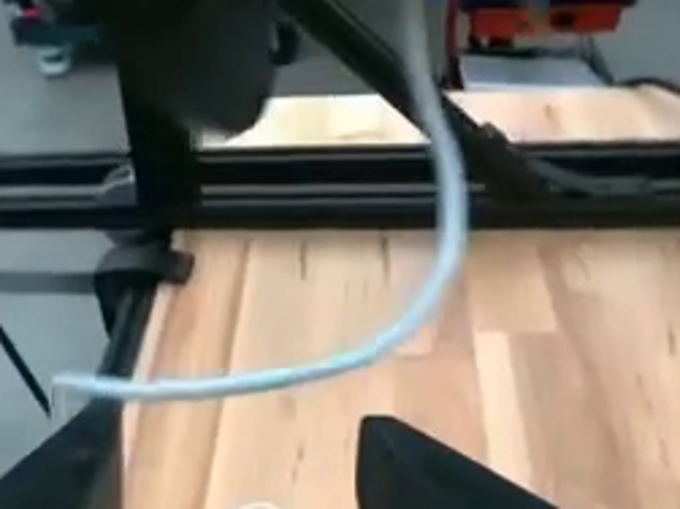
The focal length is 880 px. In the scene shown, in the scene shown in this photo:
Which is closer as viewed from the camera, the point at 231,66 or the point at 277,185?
the point at 231,66

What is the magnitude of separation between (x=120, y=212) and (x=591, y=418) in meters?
0.309

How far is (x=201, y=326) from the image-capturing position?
1.653ft

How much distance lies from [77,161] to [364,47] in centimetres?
23.3

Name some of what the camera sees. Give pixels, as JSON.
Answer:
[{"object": "raised stretch", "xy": [451, 212]}]

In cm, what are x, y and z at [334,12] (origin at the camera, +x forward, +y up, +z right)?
(49.5, 13.2, -0.6)

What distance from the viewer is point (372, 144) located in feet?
2.046

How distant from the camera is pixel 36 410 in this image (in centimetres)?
144.9

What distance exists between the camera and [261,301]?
52.2cm

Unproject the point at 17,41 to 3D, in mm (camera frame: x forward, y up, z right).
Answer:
(2369, 601, -904)

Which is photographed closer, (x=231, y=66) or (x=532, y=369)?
(x=231, y=66)

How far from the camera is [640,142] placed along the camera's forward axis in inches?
24.40

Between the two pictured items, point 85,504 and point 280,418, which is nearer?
point 85,504

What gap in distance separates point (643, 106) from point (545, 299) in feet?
0.772

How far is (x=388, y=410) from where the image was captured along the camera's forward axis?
454 millimetres

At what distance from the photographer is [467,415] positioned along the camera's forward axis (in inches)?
17.77

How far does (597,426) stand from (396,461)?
0.379m

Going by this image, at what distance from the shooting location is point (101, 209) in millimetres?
572
